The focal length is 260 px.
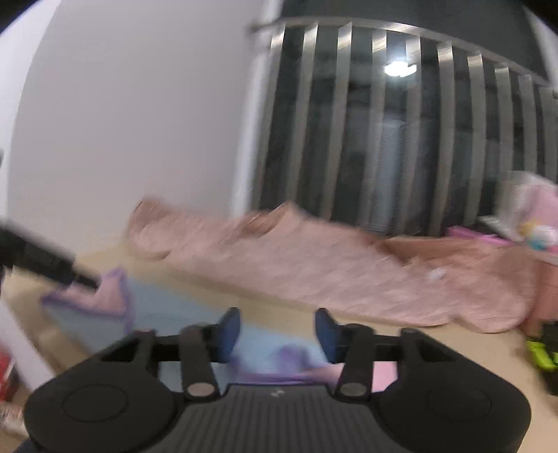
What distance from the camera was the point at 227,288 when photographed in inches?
14.88

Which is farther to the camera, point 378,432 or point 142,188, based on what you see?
point 142,188

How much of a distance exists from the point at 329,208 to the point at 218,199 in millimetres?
423

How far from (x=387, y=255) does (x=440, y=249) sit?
5.95 inches

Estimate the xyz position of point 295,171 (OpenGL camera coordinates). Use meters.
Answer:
(0.060, 0.294, -0.922)

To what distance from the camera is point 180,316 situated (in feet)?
0.921

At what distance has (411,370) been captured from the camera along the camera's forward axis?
0.201ft

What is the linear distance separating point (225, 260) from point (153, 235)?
0.242m

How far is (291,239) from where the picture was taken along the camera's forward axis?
27.65 inches

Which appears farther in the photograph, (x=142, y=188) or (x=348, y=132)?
(x=348, y=132)

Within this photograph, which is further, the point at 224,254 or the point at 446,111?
the point at 446,111

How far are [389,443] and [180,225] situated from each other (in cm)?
72.2

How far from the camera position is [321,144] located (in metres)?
0.903

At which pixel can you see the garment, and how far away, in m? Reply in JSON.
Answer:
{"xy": [167, 307], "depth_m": 0.296}

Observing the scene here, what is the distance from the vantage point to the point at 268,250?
22.77 inches

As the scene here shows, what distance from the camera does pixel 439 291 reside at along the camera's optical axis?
427 mm

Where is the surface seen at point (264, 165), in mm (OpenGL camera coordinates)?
(-58, 331, -954)

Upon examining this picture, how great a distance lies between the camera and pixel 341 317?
1.080ft

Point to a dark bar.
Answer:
(45, 265)
